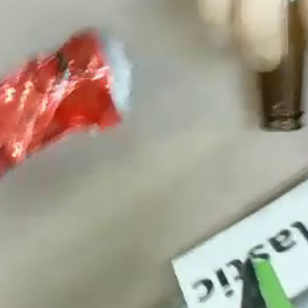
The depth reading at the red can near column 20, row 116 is 0.25 metres.
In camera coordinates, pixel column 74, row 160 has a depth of 0.30 metres.
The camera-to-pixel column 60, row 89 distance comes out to 0.25 metres.
